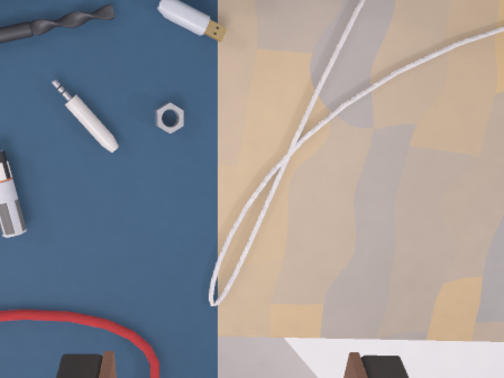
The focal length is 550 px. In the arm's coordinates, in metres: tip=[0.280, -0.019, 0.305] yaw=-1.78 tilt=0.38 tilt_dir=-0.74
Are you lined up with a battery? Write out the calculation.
Battery: at (3, 192)
Where the gripper would land: (134, 199)
Gap right in the image ≈ -0.076 m
Gap up in the image ≈ 0.008 m
Image right, in the arm's axes = (cos(yaw), sin(yaw)) = (cos(-1.78), sin(-1.78)) = (-0.208, -0.978)
Image up, in the arm's axes = (-sin(yaw), cos(yaw)) = (0.978, -0.208)
Move = gap right · image right + gap up · image up = -0.076 · (-0.208, -0.978) + 0.008 · (0.978, -0.208) = (0.024, 0.073) m
New position = tip + move = (0.280, -0.019) + (0.024, 0.073) = (0.304, 0.054) m
Distance to move = √(0.024² + 0.073²) = 0.077 m
Lined up (within 0.02 m)? 0.077 ≥ 0.02, so no
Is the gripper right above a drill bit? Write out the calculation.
Drill bit: at (31, 28)
Where the gripper would land: (134, 199)
Gap right in the image ≈ -0.056 m
Gap up in the image ≈ 0.100 m
Image right, in the arm's axes = (cos(yaw), sin(yaw)) = (cos(-1.78), sin(-1.78)) = (-0.208, -0.978)
Image up, in the arm's axes = (-sin(yaw), cos(yaw)) = (0.978, -0.208)
Move = gap right · image right + gap up · image up = -0.056 · (-0.208, -0.978) + 0.100 · (0.978, -0.208) = (0.109, 0.034) m
New position = tip + move = (0.280, -0.019) + (0.109, 0.034) = (0.389, 0.015) m
Distance to move = √(0.109² + 0.034²) = 0.114 m
Lined up (within 0.02 m)? 0.114 ≥ 0.02, so no
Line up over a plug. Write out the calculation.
Plug: at (88, 119)
Where the gripper would land: (134, 199)
Gap right in the image ≈ -0.027 m
Gap up in the image ≈ 0.049 m
Image right, in the arm's axes = (cos(yaw), sin(yaw)) = (cos(-1.78), sin(-1.78)) = (-0.208, -0.978)
Image up, in the arm's axes = (-sin(yaw), cos(yaw)) = (0.978, -0.208)
Move = gap right · image right + gap up · image up = -0.027 · (-0.208, -0.978) + 0.049 · (0.978, -0.208) = (0.054, 0.016) m
New position = tip + move = (0.280, -0.019) + (0.054, 0.016) = (0.334, -0.003) m
Distance to move = √(0.054² + 0.016²) = 0.056 m
Lined up before moving (within 0.02 m)? 0.056 ≥ 0.02, so no
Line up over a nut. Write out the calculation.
Nut: at (177, 122)
Where the gripper would land: (134, 199)
Gap right in the image ≈ 0.027 m
Gap up in the image ≈ 0.049 m
Image right, in the arm's axes = (cos(yaw), sin(yaw)) = (cos(-1.78), sin(-1.78)) = (-0.208, -0.978)
Image up, in the arm's axes = (-sin(yaw), cos(yaw)) = (0.978, -0.208)
Move = gap right · image right + gap up · image up = 0.027 · (-0.208, -0.978) + 0.049 · (0.978, -0.208) = (0.042, -0.037) m
New position = tip + move = (0.280, -0.019) + (0.042, -0.037) = (0.322, -0.056) m
Distance to move = √(0.042² + (-0.037)²) = 0.056 m
Lined up before moving (within 0.02 m)? 0.056 ≥ 0.02, so no
